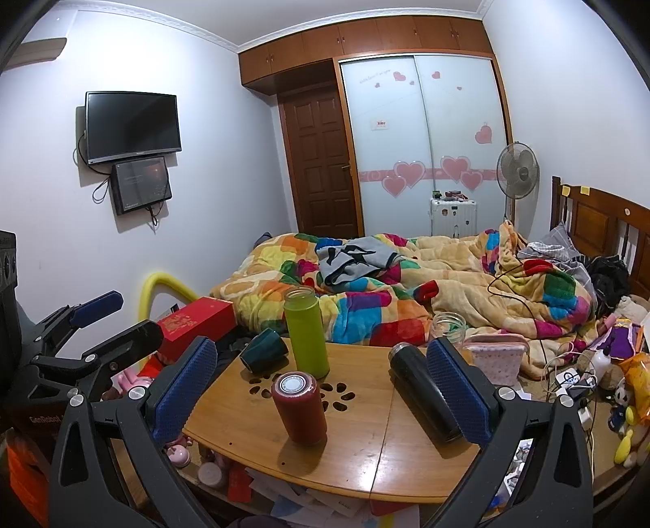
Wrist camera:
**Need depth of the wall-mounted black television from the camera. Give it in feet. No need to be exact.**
3

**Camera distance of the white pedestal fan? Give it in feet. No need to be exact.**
4

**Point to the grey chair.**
Not in this picture

